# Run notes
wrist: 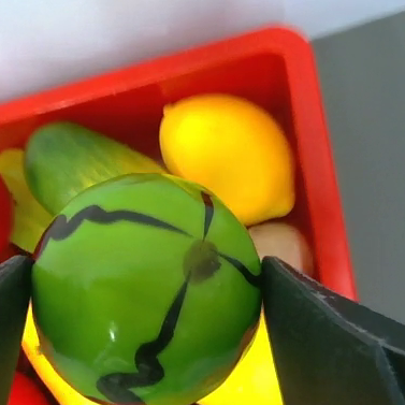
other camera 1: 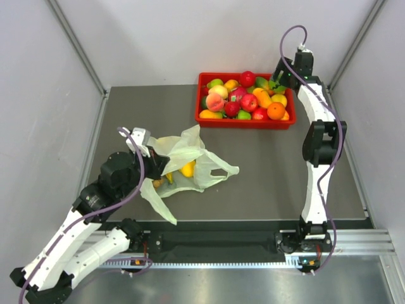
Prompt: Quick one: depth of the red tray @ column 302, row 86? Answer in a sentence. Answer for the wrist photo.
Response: I'd estimate 19.8 centimetres.

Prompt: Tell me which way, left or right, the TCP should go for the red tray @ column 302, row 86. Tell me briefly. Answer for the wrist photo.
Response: right

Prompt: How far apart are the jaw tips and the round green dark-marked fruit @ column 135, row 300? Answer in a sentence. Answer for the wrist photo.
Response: The fingertips are 3.8 centimetres from the round green dark-marked fruit @ column 135, row 300.

